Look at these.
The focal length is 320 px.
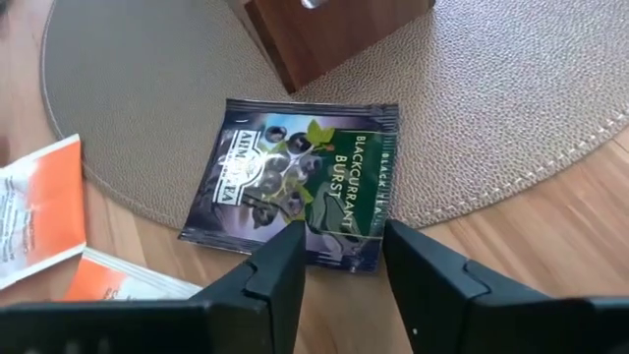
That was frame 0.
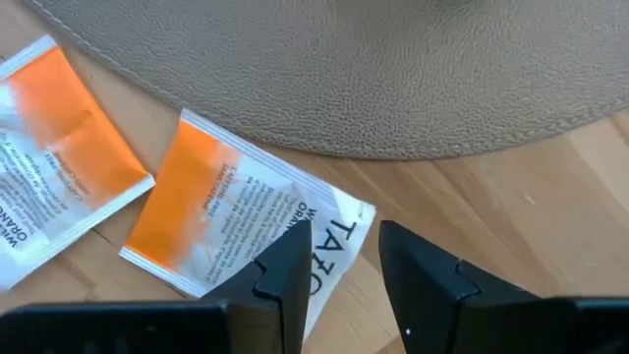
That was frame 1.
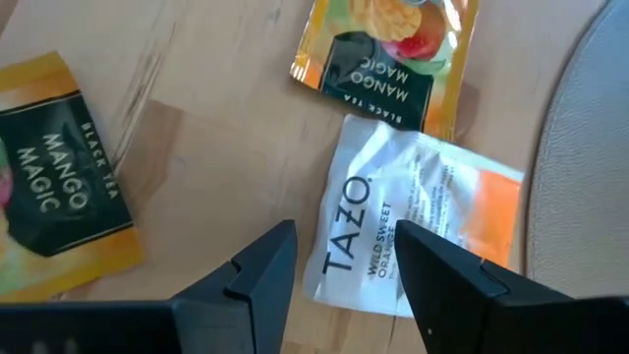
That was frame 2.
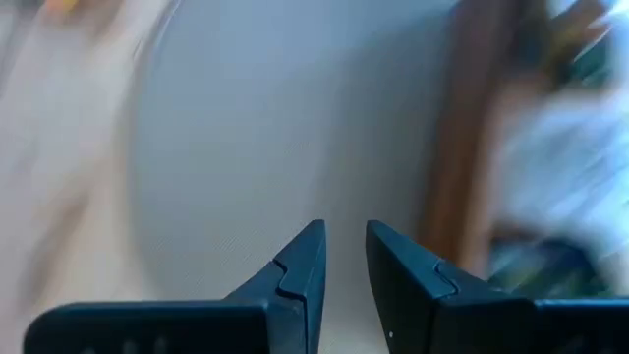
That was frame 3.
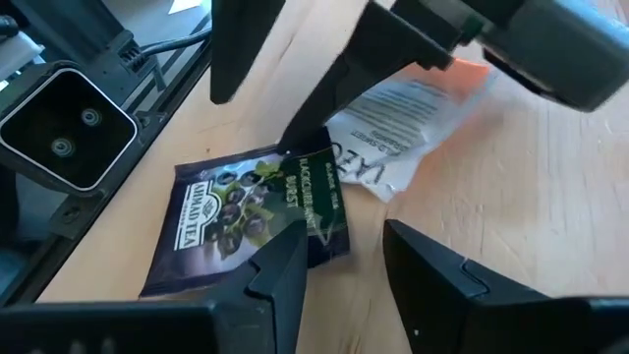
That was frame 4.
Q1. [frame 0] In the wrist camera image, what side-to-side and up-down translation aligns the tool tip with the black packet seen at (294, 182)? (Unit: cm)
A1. About 2.0 cm left and 1.3 cm up.

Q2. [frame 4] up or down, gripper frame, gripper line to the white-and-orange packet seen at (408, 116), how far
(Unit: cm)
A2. That's 3.2 cm up, gripper frame.

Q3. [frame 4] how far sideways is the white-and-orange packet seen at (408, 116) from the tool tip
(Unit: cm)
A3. That's 2.7 cm right.

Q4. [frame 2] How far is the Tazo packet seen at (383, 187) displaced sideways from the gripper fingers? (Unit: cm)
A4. 0.9 cm right, more or less.

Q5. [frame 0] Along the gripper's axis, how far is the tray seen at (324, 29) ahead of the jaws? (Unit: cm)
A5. 3.7 cm or so.

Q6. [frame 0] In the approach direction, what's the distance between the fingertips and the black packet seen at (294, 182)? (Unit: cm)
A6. 1.4 cm ahead.

